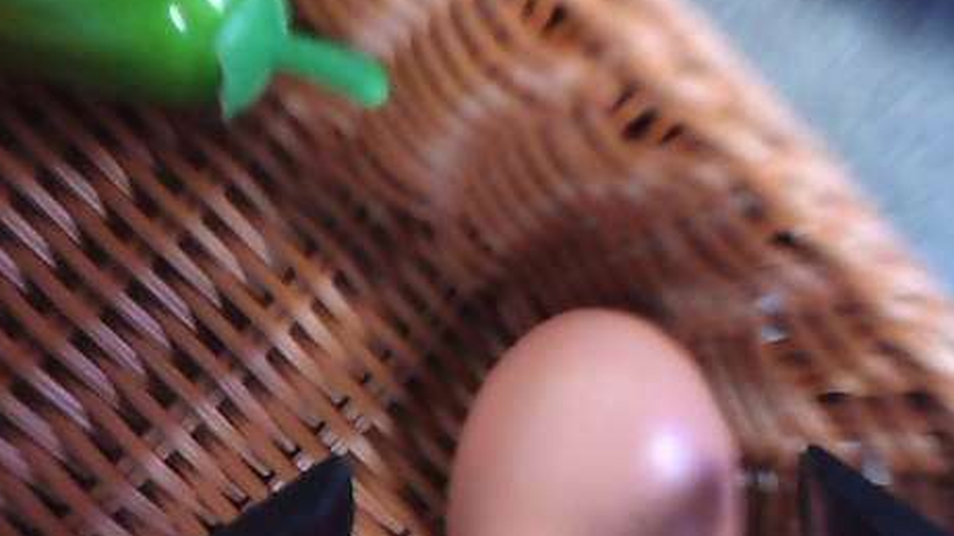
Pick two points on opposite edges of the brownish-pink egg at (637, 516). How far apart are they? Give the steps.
Actual span: about 4.5 cm
Edges: (448, 516), (746, 516)
Span in the image = 746 - 448 = 298 px
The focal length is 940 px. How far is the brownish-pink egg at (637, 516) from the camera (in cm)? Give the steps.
Depth = focal length * actual span / span in the image = 940 * 4.5 / 298 = 14.2 cm
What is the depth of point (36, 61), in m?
0.13
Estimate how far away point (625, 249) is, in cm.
14.5
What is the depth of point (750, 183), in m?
0.13
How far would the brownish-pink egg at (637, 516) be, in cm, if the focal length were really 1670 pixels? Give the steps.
Depth = focal length * actual span / span in the image = 1670 * 4.5 / 298 = 25.2 cm
